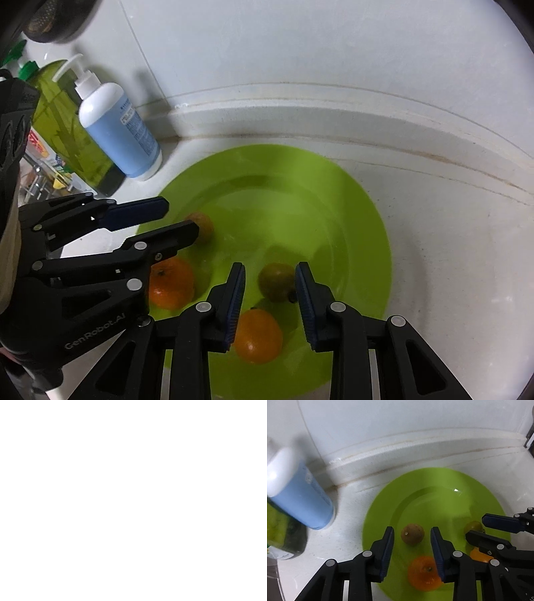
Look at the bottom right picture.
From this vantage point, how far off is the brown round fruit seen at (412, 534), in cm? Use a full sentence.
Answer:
The camera sees the brown round fruit seen at (412, 534) at a depth of 14.5cm.
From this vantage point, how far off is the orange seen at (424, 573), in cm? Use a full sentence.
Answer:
The camera sees the orange seen at (424, 573) at a depth of 11.1cm.
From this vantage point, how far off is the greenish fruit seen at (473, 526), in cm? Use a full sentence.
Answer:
The camera sees the greenish fruit seen at (473, 526) at a depth of 15.3cm.
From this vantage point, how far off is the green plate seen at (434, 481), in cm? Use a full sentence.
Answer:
The camera sees the green plate seen at (434, 481) at a depth of 20.3cm.
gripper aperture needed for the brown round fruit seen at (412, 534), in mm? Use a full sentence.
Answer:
The width across the brown round fruit seen at (412, 534) works out to 28mm.
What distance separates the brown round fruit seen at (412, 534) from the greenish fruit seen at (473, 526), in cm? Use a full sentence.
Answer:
The straight-line distance between the brown round fruit seen at (412, 534) and the greenish fruit seen at (473, 526) is 8.2cm.
